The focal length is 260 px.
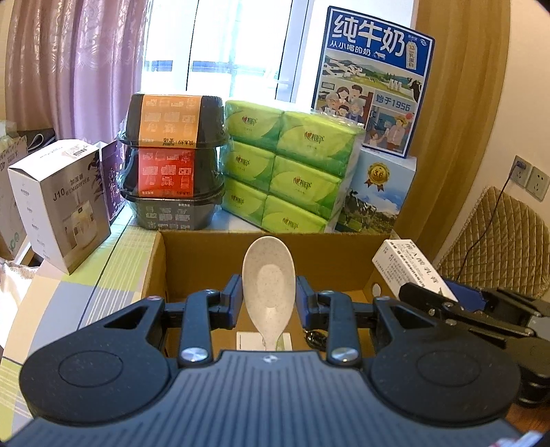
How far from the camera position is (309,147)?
41.5 centimetres

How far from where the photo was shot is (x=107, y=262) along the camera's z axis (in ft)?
1.233

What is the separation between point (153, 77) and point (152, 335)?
1.571 metres

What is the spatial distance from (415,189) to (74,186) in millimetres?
851

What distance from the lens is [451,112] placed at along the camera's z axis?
0.577 meters

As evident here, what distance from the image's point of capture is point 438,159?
66.3 centimetres

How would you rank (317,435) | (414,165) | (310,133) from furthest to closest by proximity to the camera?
(414,165) → (310,133) → (317,435)

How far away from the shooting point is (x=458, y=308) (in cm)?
12.2

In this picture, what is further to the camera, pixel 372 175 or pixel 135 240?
pixel 372 175

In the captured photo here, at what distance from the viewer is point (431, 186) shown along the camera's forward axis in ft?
2.347

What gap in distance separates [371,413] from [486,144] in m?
1.051

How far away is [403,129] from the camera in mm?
462

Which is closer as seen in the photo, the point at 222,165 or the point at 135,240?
the point at 135,240

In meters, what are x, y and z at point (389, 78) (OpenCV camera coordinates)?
(0.231, -0.278, 0.413)

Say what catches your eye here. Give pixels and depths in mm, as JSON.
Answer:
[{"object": "open cardboard box", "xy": [193, 261], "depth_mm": 312}, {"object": "speckled white spoon", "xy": [268, 285], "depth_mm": 153}, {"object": "counter", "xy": [113, 254], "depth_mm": 395}, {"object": "box stand stacked bowls", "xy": [172, 161], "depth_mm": 401}, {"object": "white card", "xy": [249, 340], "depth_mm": 299}, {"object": "humidifier box", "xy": [65, 203], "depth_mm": 291}]

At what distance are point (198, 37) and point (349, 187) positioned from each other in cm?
130.6

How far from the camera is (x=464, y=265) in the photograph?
72.7cm

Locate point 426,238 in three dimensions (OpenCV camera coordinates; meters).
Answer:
(0.596, 0.074, 0.863)
